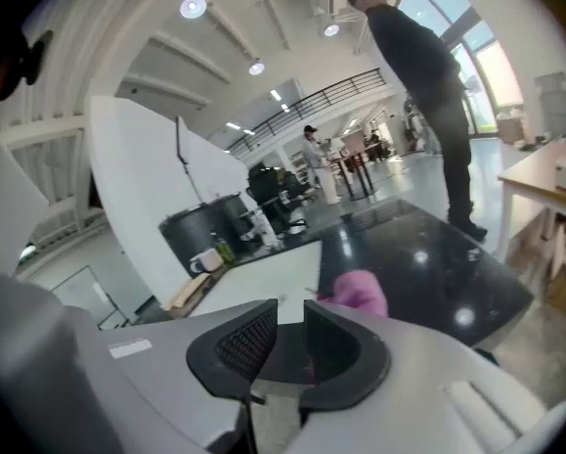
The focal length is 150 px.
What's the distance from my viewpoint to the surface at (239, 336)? 0.065 metres
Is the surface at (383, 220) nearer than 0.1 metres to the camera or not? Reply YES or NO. NO
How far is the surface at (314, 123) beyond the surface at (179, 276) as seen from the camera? 3.546 metres
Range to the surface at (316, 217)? 2.509 metres
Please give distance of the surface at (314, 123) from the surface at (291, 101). 1.225 metres
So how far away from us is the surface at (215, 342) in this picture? 0.051 metres
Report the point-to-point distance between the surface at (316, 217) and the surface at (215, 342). 2.541 metres
